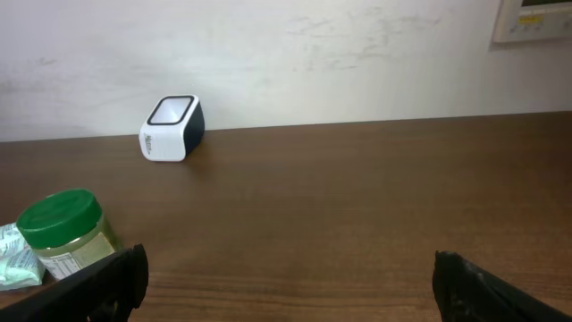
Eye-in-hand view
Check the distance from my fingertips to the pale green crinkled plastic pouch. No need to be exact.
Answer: 327 mm
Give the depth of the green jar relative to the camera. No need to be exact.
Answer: 267 mm
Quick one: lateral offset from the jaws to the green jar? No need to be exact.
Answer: 204 mm to the left
